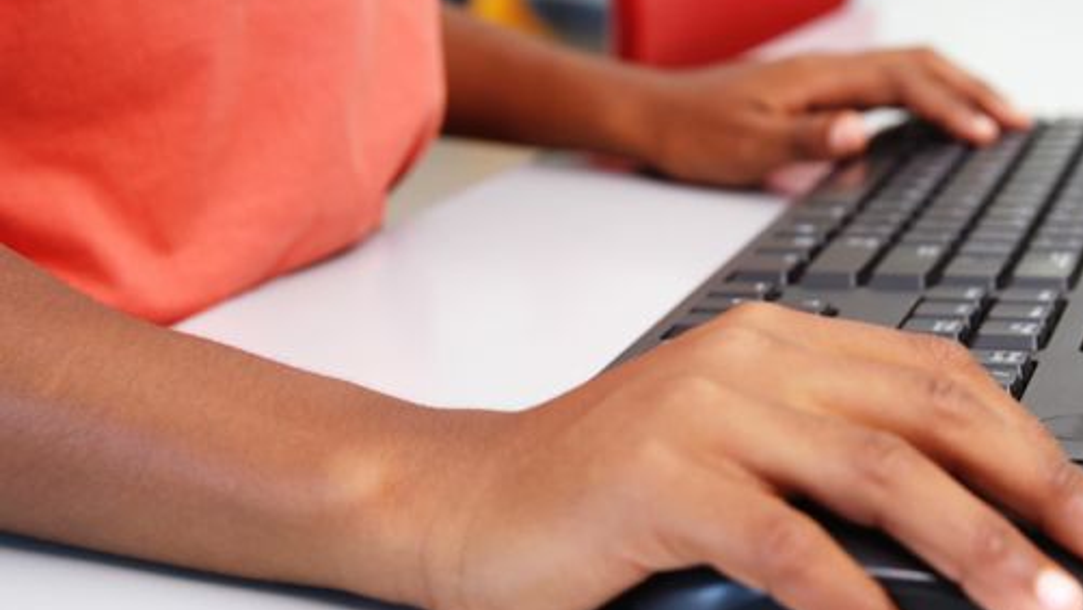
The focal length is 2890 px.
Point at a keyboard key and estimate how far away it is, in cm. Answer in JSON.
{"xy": [841, 262], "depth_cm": 97.7}
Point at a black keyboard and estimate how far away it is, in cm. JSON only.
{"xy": [1032, 273], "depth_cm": 95.2}
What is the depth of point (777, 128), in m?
1.22
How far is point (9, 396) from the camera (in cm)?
78.5
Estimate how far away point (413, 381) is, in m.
0.92
